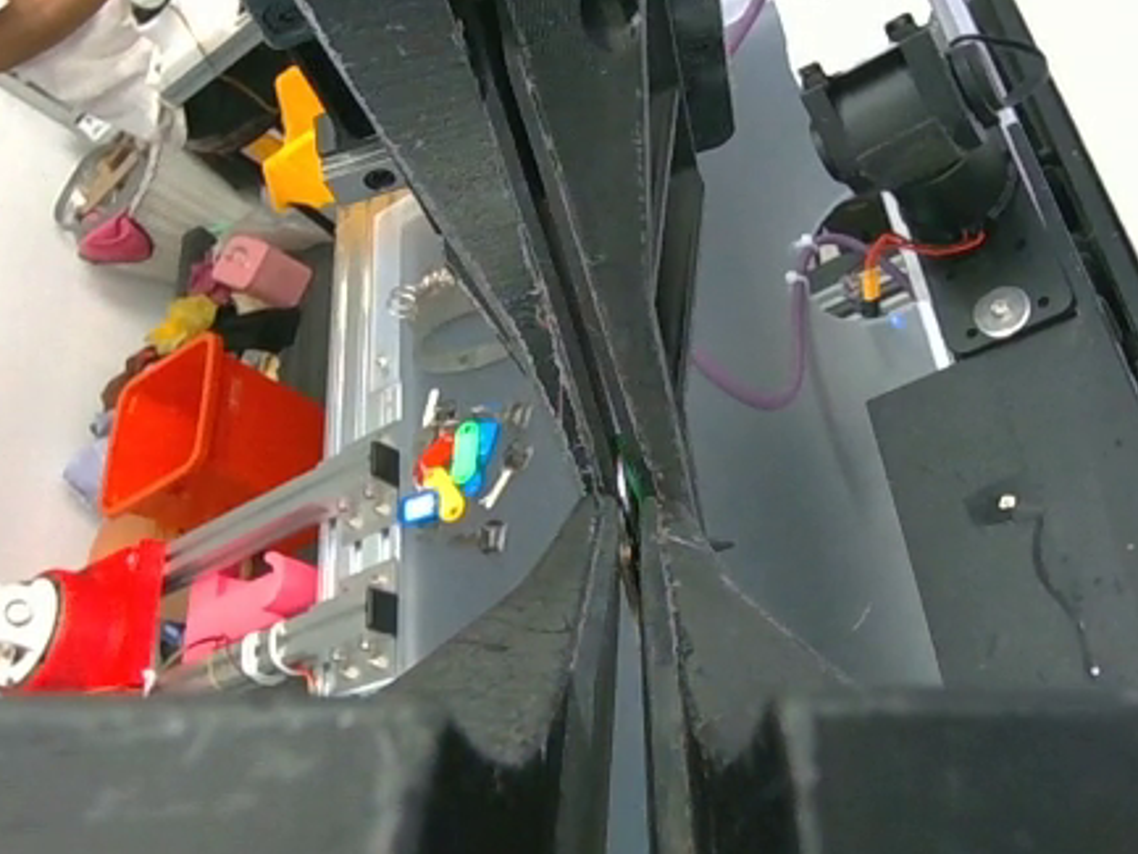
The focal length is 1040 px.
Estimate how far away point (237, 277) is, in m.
2.45
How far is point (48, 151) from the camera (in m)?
2.62
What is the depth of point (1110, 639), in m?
0.47
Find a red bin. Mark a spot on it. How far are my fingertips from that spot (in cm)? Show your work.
Where the fingertips would meet: at (628, 518), depth ~ 14.9 cm
Red bin: at (208, 432), depth ~ 182.7 cm
Forward = object depth - fingertip depth = 182.7 - 14.9 = 167.8 cm
Right of the fingertips ~ -77.7 cm
Down from the fingertips ~ 5.9 cm
Total distance = sqrt(forward**2 + right**2 + down**2) = sqrt(167.8**2 + (-77.7)**2 + 5.9**2) = 185.0 cm
